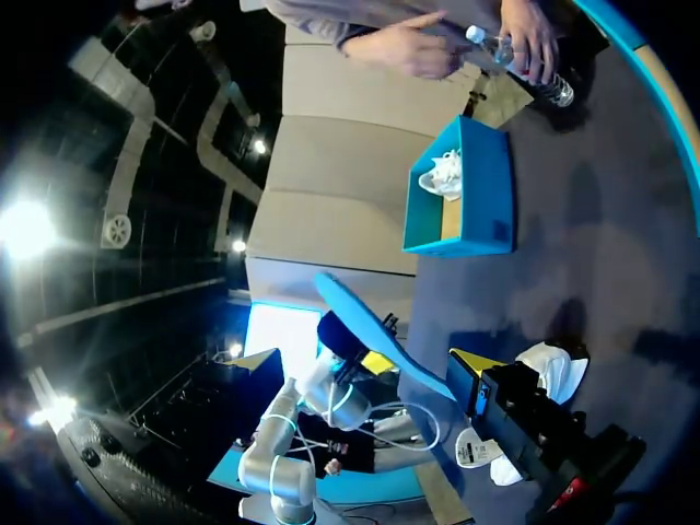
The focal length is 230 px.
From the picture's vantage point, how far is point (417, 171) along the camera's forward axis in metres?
0.726

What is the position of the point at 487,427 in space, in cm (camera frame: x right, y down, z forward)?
(4.7, 6.2, 6.5)

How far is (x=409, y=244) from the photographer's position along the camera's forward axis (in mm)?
757

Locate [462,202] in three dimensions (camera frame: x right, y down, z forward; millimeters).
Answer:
(181, -124, 394)

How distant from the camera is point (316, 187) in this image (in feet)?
6.491

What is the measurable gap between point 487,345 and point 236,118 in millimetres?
5457

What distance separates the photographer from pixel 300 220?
6.267ft

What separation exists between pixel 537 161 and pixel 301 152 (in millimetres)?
2074

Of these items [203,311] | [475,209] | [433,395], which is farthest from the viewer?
[203,311]

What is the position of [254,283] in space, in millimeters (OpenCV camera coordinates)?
(-1005, 134, 1907)

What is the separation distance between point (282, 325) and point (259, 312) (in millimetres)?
239

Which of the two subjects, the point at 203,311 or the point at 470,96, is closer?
the point at 470,96

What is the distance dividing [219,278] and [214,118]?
3.583m

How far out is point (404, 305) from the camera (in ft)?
6.984

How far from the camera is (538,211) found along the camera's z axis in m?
0.342

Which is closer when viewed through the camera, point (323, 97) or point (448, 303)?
point (448, 303)

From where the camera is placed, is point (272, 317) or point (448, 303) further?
point (272, 317)

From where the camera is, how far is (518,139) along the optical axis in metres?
0.376

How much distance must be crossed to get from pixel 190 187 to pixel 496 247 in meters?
4.701

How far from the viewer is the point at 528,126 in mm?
335

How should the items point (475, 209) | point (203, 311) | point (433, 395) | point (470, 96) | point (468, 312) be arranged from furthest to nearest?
point (203, 311), point (470, 96), point (433, 395), point (468, 312), point (475, 209)

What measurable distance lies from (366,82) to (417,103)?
50.8cm

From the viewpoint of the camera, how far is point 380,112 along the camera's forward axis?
1841 mm
